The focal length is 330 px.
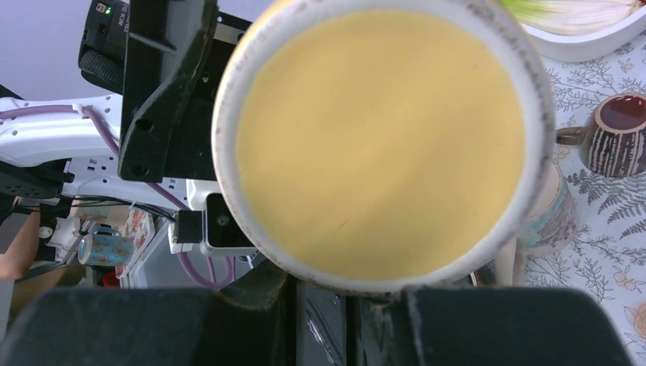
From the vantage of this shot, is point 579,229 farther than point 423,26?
Yes

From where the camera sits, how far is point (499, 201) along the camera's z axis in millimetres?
74

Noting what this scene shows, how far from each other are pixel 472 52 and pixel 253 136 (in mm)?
48

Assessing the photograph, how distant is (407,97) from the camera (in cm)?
6.8

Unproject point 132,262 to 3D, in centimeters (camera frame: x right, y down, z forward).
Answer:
(-57.1, 22.4, 96.5)

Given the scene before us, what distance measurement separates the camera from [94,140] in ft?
1.08

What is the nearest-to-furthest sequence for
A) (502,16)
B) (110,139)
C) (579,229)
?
(502,16), (110,139), (579,229)

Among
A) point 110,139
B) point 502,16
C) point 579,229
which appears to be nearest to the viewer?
point 502,16

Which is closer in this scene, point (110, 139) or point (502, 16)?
point (502, 16)

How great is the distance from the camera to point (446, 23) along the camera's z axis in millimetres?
63

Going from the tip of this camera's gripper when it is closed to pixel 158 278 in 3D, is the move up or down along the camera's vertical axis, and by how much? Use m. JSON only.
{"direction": "down", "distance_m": 0.222}

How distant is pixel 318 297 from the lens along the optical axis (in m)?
0.54

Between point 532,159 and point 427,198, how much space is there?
2.4 cm

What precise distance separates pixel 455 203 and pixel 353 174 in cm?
2.4

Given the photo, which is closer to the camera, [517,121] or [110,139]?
[517,121]

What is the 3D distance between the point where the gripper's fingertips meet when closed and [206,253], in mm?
121

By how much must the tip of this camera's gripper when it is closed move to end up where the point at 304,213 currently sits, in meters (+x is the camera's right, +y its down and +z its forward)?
(-0.004, -0.012, -0.073)

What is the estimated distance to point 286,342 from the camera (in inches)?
2.50

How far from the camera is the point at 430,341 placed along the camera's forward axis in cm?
3.0

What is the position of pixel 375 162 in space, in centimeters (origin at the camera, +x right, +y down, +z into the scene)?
(1.1, -0.5, 7.2)

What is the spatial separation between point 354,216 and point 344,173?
1.0 centimetres

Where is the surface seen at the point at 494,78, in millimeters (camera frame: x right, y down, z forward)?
(34, -22, 67)

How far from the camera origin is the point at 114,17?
0.22 metres

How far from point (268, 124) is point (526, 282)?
410 millimetres

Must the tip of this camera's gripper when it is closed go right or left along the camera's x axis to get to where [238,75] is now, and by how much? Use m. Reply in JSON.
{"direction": "left", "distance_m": 0.017}

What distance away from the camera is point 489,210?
0.245 ft

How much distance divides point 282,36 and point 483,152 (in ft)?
0.16
